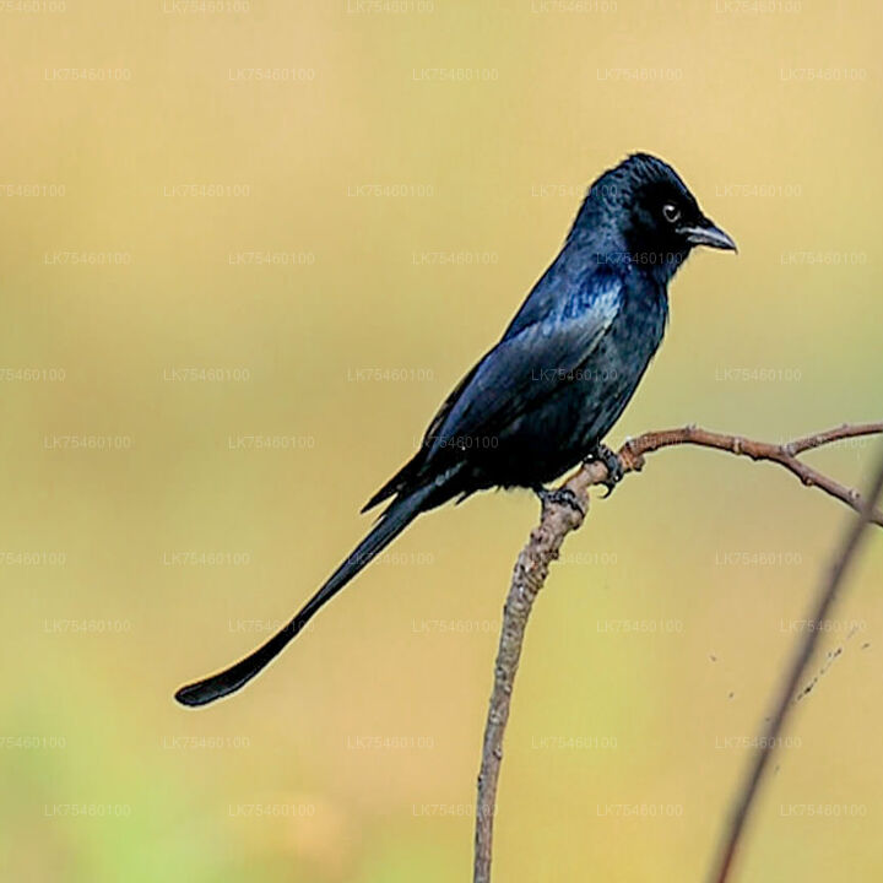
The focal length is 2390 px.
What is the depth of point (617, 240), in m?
0.88
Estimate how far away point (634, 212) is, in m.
0.88
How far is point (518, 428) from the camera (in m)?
0.83
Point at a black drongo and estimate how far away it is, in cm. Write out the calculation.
Position in the image: (538, 370)
Edge pixels: (209, 702), (694, 201)
Span in the image = sqrt((694 - 209)**2 + (702 - 201)**2) = 697 px
Real span ~ 24.5 cm
Depth = focal length * real span / span in the image = 2390 * 24.5 / 697 = 84.0 cm
